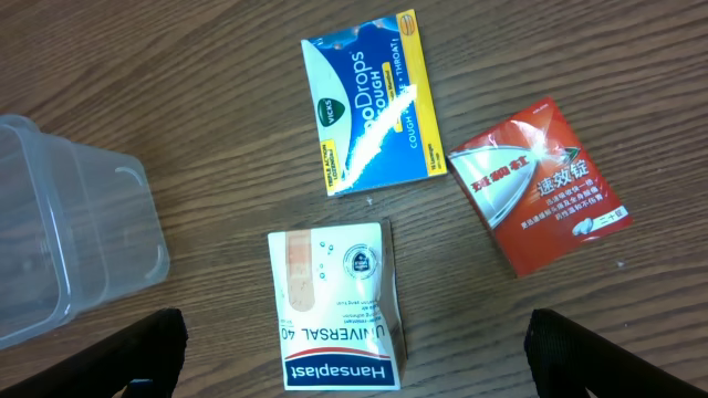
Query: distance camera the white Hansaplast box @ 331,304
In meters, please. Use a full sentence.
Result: From the viewpoint of this photo, the white Hansaplast box @ 331,304 is 0.227 m away.
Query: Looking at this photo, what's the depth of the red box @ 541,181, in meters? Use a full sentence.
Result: The depth of the red box @ 541,181 is 0.212 m.
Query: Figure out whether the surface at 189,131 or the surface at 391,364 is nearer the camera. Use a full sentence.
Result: Out of the surface at 391,364 and the surface at 189,131, closest to the camera is the surface at 391,364.
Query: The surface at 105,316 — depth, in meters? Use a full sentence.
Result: The surface at 105,316 sits 0.315 m from the camera.
